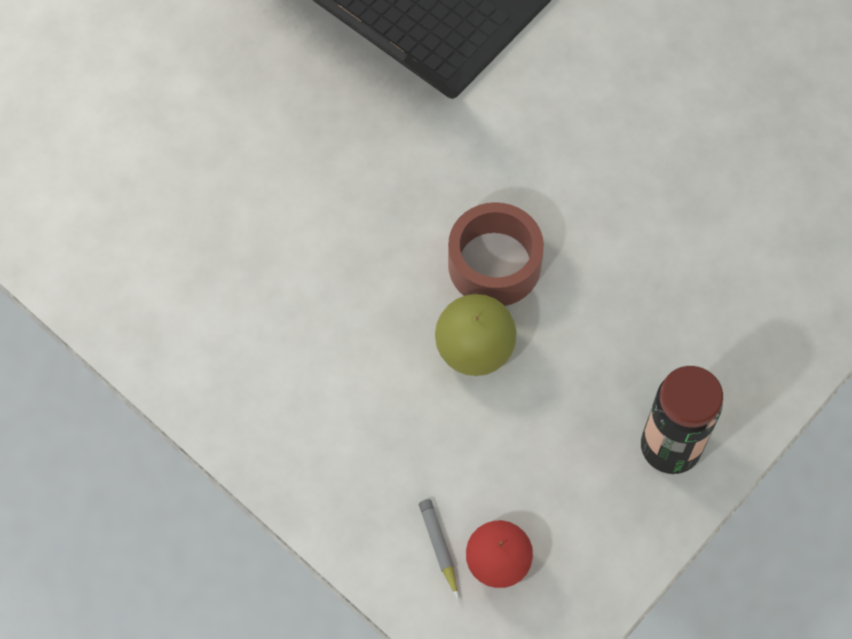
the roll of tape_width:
0.10 metres
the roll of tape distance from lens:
1.65 metres
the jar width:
0.06 metres
